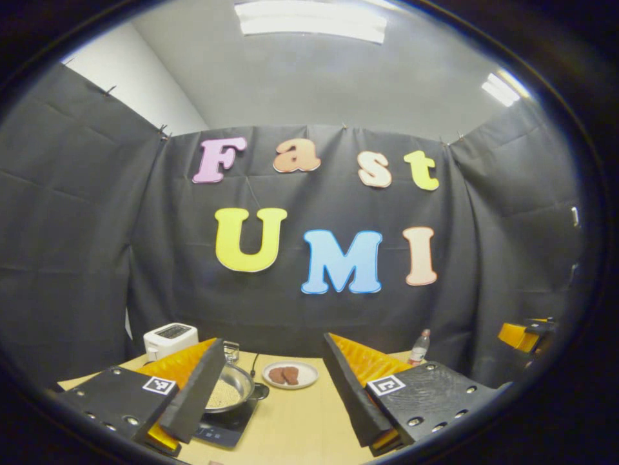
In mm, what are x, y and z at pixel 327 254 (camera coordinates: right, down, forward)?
(85, 113, 926)

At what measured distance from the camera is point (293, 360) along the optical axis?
78.2cm

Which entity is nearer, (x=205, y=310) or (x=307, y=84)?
(x=205, y=310)

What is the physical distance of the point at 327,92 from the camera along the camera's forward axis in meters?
1.811

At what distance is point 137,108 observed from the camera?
97.0 cm

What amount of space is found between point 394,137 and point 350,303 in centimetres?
114.2

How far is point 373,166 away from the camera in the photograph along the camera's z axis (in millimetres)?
1048

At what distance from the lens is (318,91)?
1812 mm

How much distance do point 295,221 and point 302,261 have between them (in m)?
0.210

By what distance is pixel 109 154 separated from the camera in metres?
0.637

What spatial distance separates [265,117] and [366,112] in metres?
1.267

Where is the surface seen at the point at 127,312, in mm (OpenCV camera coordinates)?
(-1009, 524, 741)

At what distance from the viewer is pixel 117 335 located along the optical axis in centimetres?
58.4

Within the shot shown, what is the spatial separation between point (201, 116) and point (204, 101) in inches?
10.77

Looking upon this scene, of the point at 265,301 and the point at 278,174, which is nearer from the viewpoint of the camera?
the point at 265,301

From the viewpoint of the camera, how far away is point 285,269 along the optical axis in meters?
0.902

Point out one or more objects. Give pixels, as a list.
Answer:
- black induction cooktop (224,427)
